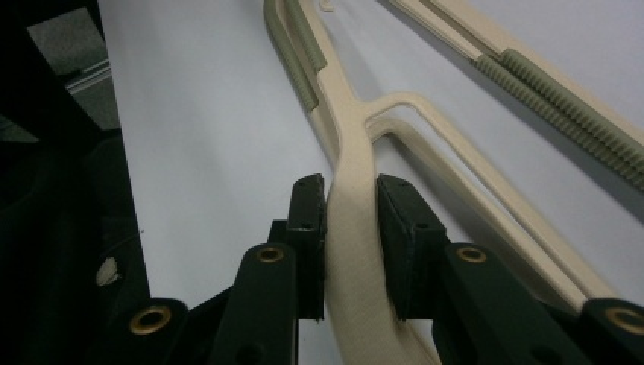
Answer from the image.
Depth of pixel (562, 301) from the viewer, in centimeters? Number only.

9

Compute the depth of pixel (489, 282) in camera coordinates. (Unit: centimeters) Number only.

6

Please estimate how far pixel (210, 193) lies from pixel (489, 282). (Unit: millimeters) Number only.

122

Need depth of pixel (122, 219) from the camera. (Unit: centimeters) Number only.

23

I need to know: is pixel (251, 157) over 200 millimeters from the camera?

no

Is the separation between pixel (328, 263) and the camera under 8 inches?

yes

